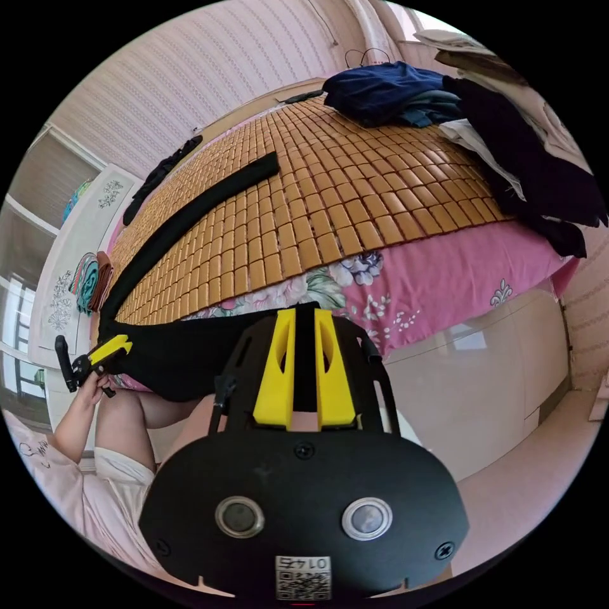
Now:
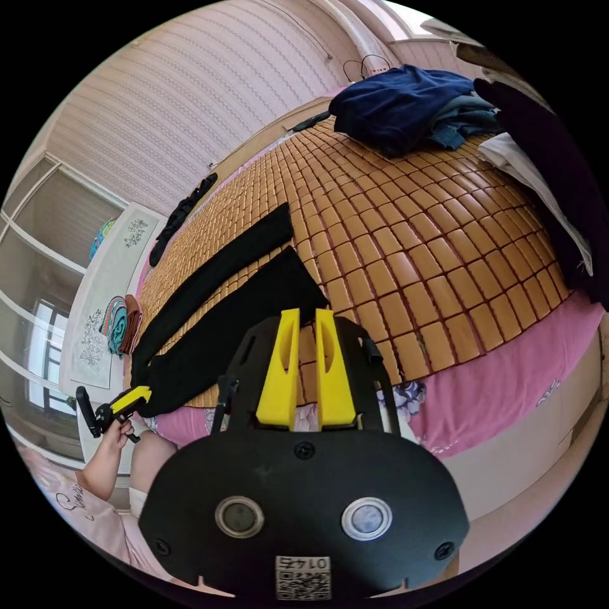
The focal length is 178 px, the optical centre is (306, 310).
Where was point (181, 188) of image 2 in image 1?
[161, 150]
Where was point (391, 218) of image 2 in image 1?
[358, 161]
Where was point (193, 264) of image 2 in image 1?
[176, 208]
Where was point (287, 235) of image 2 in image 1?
[274, 169]
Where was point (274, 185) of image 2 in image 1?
[263, 141]
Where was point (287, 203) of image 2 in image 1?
[275, 152]
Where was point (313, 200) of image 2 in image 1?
[298, 150]
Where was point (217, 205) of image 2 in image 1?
[203, 160]
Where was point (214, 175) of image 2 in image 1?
[199, 137]
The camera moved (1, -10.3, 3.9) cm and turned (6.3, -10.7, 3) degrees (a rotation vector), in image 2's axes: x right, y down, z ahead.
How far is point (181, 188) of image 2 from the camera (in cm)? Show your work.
Match in image 1: (161, 150)
Lens distortion: too large to triangulate
Depth by eye ≈ 121.8 cm
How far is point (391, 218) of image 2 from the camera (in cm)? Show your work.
Match in image 1: (358, 161)
Lens distortion: too large to triangulate
Depth by eye ≈ 17.5 cm
